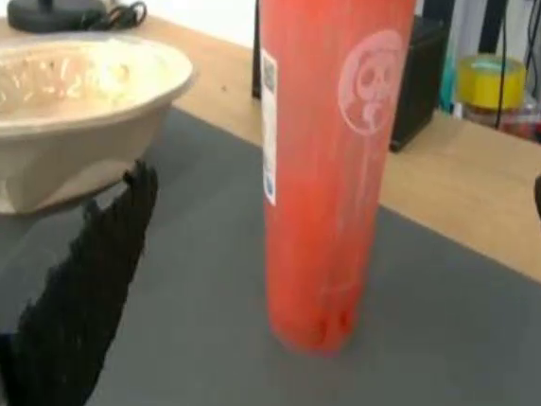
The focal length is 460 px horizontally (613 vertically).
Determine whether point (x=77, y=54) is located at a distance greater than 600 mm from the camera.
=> No
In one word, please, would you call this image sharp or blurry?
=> Blurry
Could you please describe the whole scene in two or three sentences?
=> A tall red cylindrical object with a pale skull-like design and a white label stands on a dark grey surface, with a cream-coloured bowl to its left. Dark gripper parts show at the edges of the view. Behind them is a light wood-coloured surface with a black object, a yellow roll that looks like tape, and some cables.
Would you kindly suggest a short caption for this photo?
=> Red cylinder beside a cream bowl
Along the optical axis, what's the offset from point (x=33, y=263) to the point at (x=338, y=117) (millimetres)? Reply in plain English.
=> By about 120 mm.
